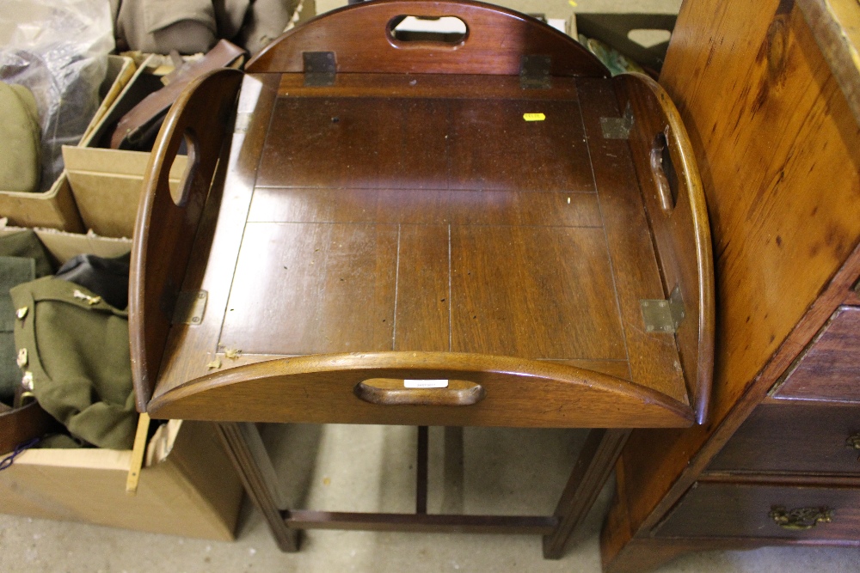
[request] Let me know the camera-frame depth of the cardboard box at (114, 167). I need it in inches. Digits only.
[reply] 43.8
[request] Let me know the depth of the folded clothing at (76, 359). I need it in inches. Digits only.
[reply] 39.1
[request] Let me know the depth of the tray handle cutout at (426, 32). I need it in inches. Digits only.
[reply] 49.5
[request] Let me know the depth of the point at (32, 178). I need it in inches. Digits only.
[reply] 44.5
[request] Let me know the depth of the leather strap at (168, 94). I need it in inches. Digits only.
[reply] 45.9
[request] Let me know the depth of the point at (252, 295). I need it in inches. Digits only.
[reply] 31.8
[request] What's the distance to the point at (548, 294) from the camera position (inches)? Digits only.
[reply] 31.7
